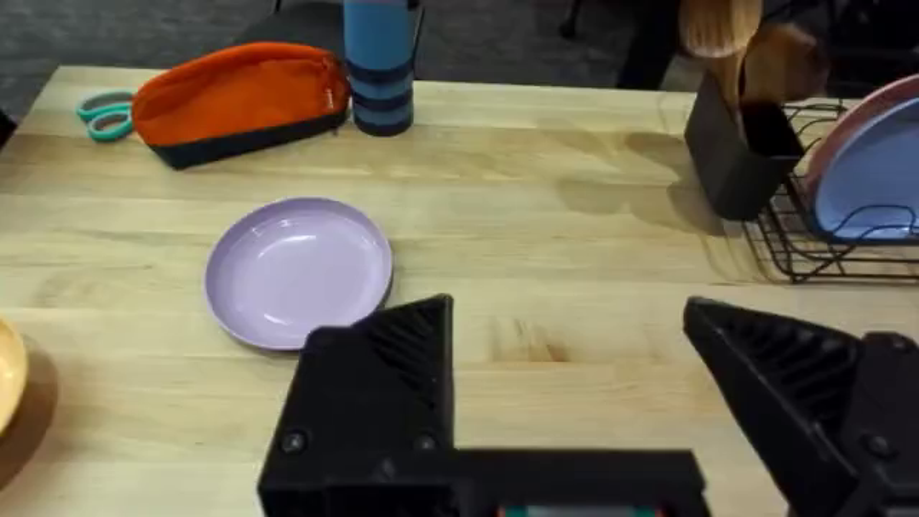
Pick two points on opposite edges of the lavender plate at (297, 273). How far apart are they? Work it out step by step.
Actual span ≈ 17.6 cm
Edge pixels: (211, 311), (378, 230)
Apparent span = √((378 - 211)² + (311 - 230)²) = 186 px
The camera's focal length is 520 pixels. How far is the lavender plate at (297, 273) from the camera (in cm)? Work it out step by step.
Distance from the camera = focal length × actual span / apparent span = 520 × 17.6 / 186 = 49.2 cm
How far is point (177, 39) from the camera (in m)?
2.108
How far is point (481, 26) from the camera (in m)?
2.292
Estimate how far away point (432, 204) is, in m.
0.591
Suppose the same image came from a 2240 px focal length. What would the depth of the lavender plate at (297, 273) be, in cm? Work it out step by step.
Distance from the camera = focal length × actual span / apparent span = 2240 × 17.6 / 186 = 212.0 cm
